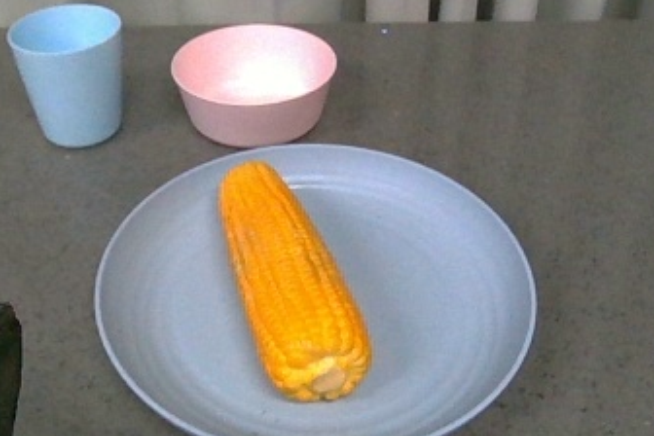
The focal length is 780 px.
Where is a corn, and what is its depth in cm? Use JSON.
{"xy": [292, 277], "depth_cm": 37.3}
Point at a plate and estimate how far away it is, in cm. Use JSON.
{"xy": [431, 302], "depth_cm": 41.6}
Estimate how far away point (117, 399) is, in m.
0.37
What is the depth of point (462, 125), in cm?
58.2
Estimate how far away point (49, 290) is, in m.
0.44
